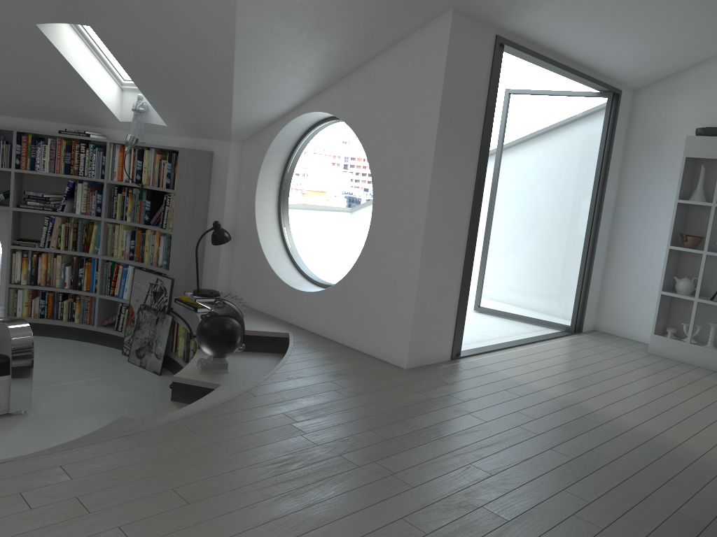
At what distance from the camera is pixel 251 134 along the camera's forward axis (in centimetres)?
557

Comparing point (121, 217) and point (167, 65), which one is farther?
point (121, 217)

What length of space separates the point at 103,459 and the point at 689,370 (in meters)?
4.67

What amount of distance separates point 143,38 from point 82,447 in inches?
125

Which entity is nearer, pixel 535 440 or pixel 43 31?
pixel 535 440

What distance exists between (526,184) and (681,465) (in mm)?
24974

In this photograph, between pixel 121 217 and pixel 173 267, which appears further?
pixel 121 217

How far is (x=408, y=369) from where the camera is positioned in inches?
171

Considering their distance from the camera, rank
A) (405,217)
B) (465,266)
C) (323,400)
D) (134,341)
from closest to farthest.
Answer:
(323,400) → (405,217) → (465,266) → (134,341)

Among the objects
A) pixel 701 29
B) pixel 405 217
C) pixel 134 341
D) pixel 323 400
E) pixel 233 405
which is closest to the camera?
pixel 233 405

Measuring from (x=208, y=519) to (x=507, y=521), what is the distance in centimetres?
117

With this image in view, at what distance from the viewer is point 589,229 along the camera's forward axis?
604 cm

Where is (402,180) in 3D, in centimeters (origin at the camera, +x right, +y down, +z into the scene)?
(31, -49, 436)

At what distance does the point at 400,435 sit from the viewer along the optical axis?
3.20 meters

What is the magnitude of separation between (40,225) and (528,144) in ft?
77.7

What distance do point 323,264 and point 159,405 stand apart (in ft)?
63.0

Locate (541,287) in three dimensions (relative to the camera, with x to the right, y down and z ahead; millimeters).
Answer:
(7980, 1620, 27051)

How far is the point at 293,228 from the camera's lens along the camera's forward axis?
23873 mm

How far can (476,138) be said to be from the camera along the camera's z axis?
4.47m

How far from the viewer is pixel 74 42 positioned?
219 inches

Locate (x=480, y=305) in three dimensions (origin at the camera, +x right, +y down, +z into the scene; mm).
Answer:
(5343, 2422, 27139)

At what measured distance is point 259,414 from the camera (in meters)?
3.26

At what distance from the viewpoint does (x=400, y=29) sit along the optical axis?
4.20 meters
